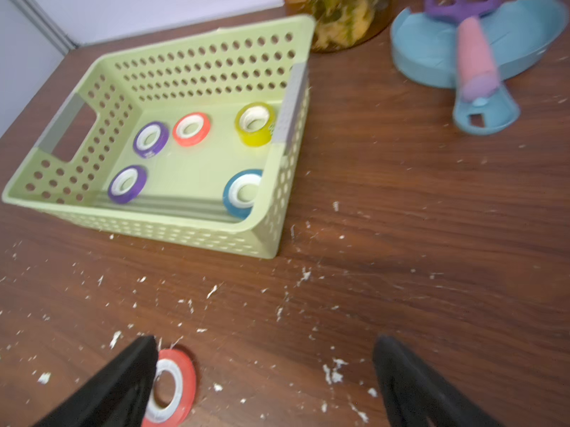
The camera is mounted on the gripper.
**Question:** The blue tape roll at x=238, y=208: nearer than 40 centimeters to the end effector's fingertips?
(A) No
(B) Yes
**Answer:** B

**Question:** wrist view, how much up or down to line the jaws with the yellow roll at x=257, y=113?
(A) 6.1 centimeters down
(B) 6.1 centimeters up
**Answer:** B

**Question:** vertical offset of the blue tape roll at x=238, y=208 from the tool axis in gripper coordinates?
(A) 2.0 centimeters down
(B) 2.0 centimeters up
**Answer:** A

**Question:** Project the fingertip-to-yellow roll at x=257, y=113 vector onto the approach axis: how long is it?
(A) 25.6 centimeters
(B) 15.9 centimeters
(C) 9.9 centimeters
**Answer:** A

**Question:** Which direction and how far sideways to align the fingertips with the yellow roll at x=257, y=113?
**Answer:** 0.3 centimeters left

